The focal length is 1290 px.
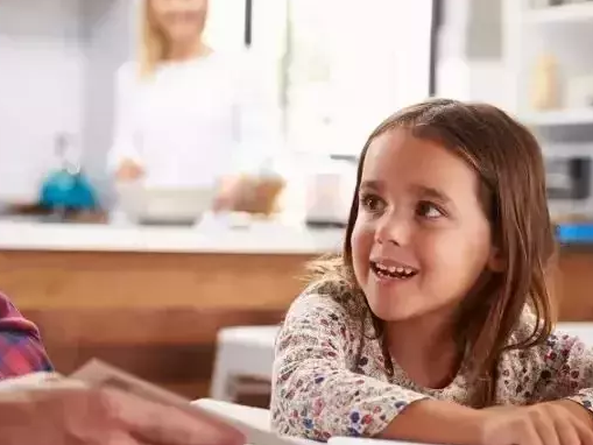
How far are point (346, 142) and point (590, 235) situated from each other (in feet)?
9.63

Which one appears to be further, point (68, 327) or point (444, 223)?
point (68, 327)

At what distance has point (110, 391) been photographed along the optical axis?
2.33 feet

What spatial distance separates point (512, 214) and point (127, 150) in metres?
2.45

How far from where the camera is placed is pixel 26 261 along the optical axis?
2.43 m

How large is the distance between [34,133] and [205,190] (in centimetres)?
127

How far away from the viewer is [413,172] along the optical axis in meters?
1.40

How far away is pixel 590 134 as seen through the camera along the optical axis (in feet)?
18.0

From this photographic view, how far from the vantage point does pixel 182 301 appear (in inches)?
101

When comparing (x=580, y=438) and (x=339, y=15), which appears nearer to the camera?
(x=580, y=438)

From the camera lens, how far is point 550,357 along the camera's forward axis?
143cm

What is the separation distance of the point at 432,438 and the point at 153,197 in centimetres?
238

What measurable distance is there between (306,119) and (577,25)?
1211mm

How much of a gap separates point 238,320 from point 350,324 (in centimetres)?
127

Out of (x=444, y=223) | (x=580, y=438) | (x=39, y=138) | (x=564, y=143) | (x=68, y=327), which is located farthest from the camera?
(x=564, y=143)

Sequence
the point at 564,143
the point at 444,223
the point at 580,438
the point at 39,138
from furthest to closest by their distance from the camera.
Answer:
the point at 564,143 > the point at 39,138 > the point at 444,223 > the point at 580,438

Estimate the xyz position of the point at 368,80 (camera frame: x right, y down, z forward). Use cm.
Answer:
(32, -64, 583)

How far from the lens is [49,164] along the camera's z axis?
14.5ft

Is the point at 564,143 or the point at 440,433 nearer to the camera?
the point at 440,433

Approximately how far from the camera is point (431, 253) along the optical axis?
1375mm

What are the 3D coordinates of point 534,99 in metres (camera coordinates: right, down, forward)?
(0.98, -0.51, 5.37)

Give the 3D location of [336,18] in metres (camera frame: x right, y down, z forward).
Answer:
(0.17, -0.90, 5.74)

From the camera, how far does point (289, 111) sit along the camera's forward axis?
5.66 metres
